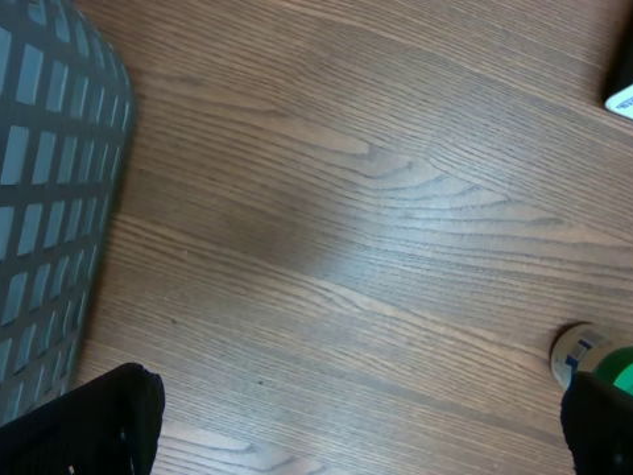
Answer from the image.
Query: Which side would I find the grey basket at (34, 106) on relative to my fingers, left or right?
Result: left
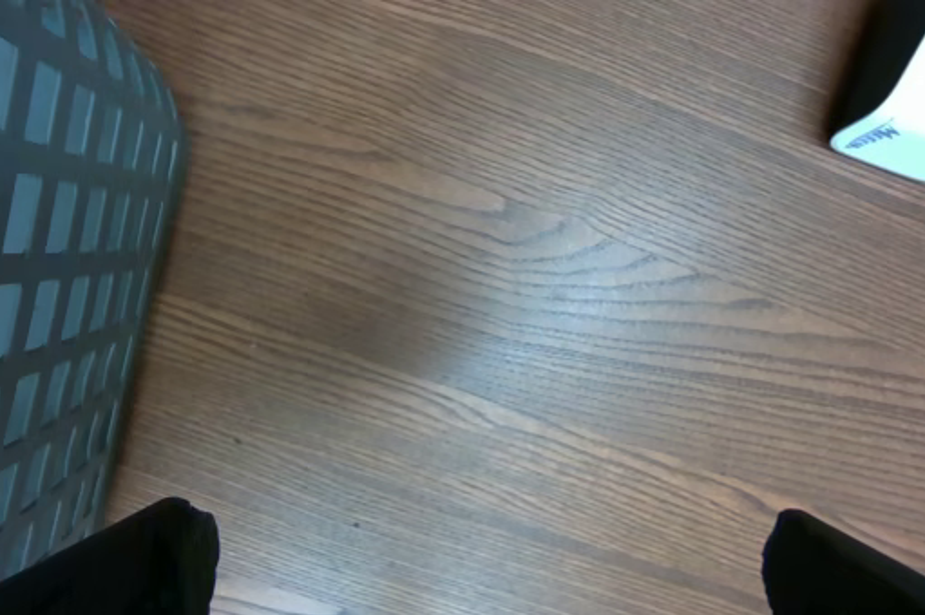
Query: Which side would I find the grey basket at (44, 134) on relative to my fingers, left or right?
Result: left
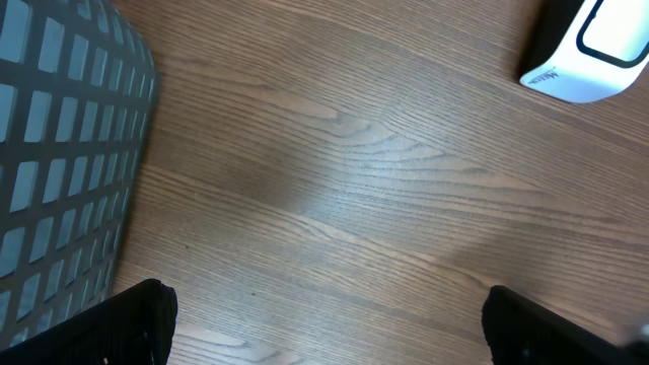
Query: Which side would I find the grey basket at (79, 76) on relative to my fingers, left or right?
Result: left
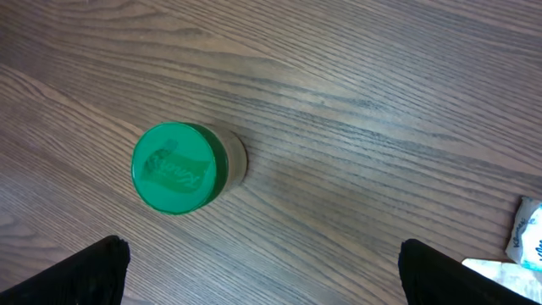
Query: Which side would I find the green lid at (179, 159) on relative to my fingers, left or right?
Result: left
